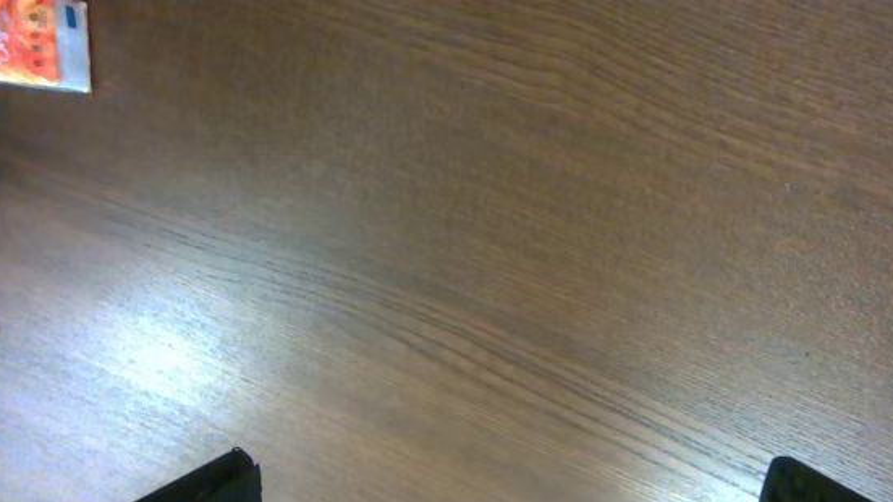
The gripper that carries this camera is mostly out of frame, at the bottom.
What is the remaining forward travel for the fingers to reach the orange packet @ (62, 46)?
26.9 cm
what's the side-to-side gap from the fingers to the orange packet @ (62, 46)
left 26.8 cm
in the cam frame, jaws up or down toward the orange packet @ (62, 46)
up
